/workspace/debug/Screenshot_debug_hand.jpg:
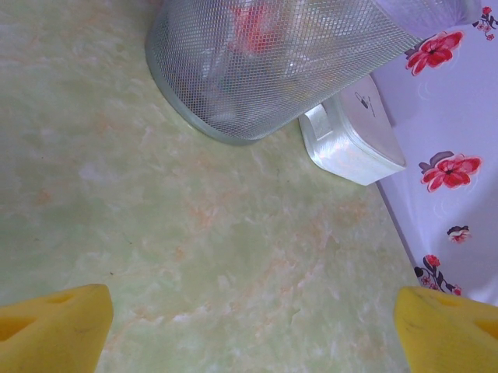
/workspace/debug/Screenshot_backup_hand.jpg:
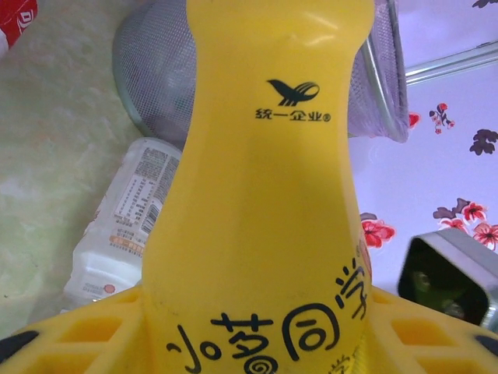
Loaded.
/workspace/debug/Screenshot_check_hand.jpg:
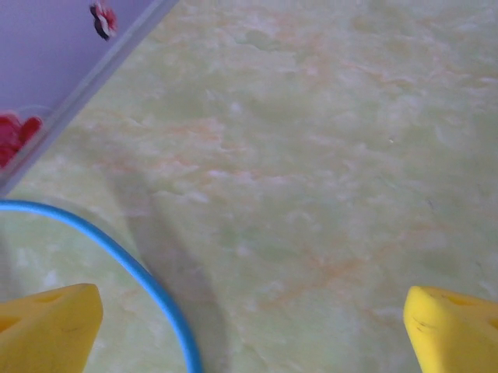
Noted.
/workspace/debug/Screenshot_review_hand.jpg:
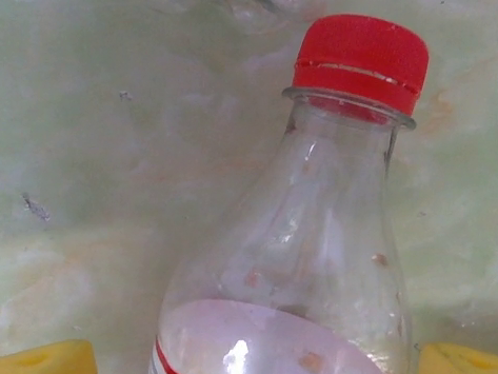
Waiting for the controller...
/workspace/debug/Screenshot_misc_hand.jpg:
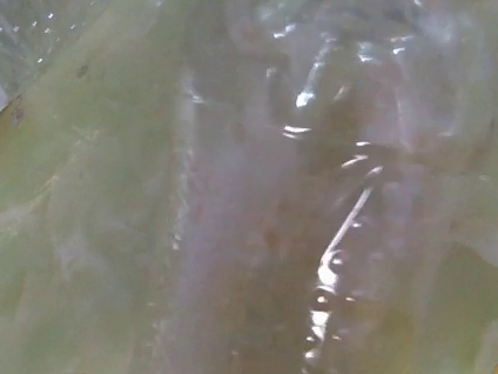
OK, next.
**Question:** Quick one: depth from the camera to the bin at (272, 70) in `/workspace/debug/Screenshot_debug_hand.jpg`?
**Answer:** about 31.4 centimetres

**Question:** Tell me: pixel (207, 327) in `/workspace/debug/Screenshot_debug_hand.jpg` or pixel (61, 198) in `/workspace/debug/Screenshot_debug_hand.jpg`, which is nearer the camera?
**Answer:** pixel (61, 198) in `/workspace/debug/Screenshot_debug_hand.jpg`

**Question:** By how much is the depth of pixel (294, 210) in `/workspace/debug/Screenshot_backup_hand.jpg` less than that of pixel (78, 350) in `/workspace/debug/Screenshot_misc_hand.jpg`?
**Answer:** 6.8 centimetres

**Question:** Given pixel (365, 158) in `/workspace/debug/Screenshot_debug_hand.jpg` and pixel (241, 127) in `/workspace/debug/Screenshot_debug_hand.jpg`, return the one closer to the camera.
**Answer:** pixel (241, 127) in `/workspace/debug/Screenshot_debug_hand.jpg`

